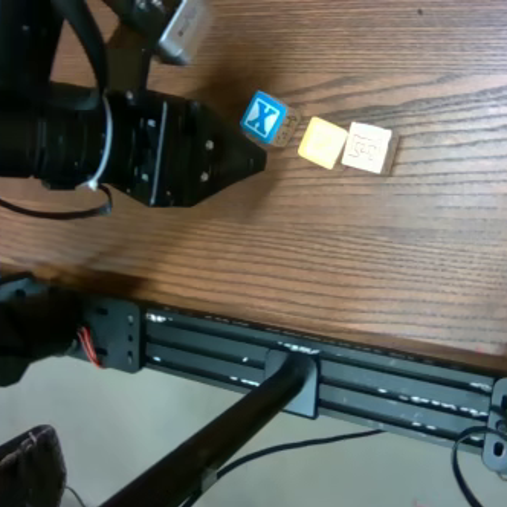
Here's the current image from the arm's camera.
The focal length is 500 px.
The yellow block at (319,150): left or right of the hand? right
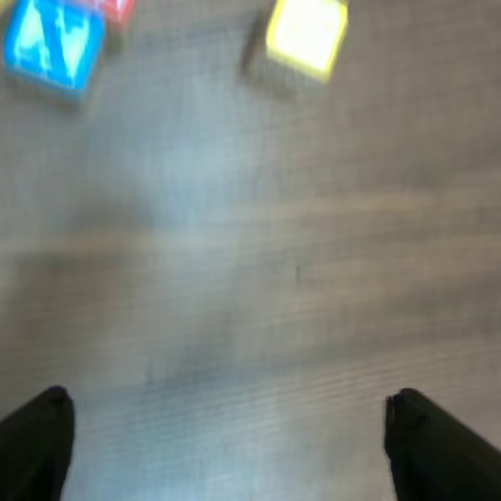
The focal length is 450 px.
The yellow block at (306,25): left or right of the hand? right
